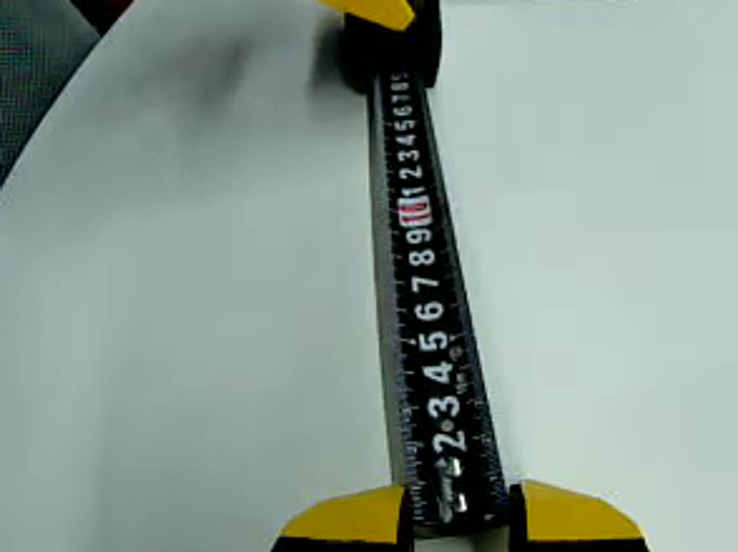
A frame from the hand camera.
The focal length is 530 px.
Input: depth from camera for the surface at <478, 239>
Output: about 7.2 in
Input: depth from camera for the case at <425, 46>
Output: about 8.7 in
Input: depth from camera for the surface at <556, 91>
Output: about 9.0 in
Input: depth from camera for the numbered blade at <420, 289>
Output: about 6.2 in
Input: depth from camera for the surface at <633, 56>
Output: about 9.6 in
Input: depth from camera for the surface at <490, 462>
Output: about 4.6 in
